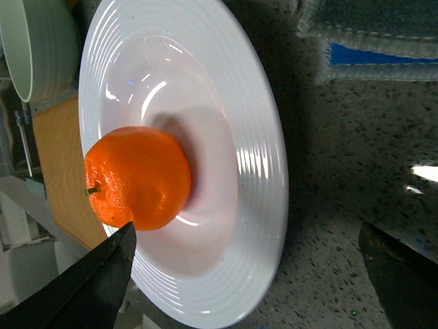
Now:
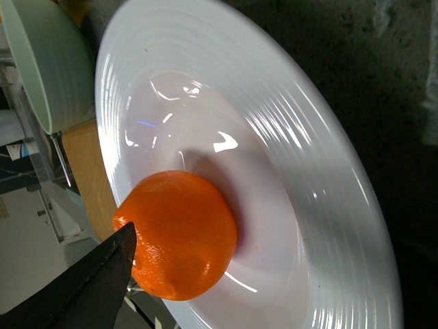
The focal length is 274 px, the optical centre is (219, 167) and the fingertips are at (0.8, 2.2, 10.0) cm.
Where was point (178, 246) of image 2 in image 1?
[140, 174]
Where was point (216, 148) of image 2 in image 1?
[182, 109]
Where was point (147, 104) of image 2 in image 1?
[130, 62]
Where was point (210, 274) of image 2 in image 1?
[165, 206]
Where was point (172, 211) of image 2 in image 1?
[138, 148]
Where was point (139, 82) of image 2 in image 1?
[126, 41]
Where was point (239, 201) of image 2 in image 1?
[195, 155]
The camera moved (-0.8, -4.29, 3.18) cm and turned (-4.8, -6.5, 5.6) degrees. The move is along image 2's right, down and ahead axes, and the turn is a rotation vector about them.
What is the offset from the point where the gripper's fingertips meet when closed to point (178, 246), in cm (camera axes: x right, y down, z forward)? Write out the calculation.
In image 1: (140, 174)
Lens distortion: small
With the camera's turn undone = (140, 174) rotated by (4.8, 6.5, -5.6) degrees = (173, 157)
Shift in y = 157 - 246 = -89 px
Pixels from centre = 157 - 167 = -10 px
Depth = (focal length * move down - pixels from centre * move ahead) / shift = (274 * (-4.29) - (-10) * 3.18) / (-89) = (-1175.46 - (-31.8)) / (-89) = -1143.66 / (-89) = 12.9 cm
Right of the camera = (x - centre x) * depth / focal length = (178 - 219) * 12.9 / 274 = -1.9 cm
Down from the camera = (y - centre y) * depth / focal length = (246 - 167) * 12.9 / 274 = 3.7 cm
From the fingertips = (right, down, depth) - fingertips = (-1.9, 3.7, 12.9) - (0.8, 2.2, 10.0) = (-2.7, 1.5, 2.9) cm
Between the fingers? no
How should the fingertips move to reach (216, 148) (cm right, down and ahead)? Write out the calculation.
In image 1: (182, 109)
Lens distortion: small
With the camera's turn undone = (182, 109) rotated by (4.8, 6.5, -5.6) degrees = (206, 88)
Shift in y = 88 - 148 = -60 px
Pixels from centre = 88 - 167 = -79 px
Depth = (focal length * move down - pixels from centre * move ahead) / shift = (274 * (-4.29) - (-79) * 3.18) / (-60) = (-1175.46 - (-251.22)) / (-60) = -924.24 / (-60) = 15.4 cm
Right of the camera = (x - centre x) * depth / focal length = (216 - 219) * 15.4 / 274 = -0.2 cm
Down from the camera = (y - centre y) * depth / focal length = (148 - 167) * 15.4 / 274 = -1.1 cm
From the fingertips = (right, down, depth) - fingertips = (-0.2, -1.1, 15.4) - (0.8, 2.2, 10.0) = (-1.0, -3.3, 5.4) cm
Between the fingers? no
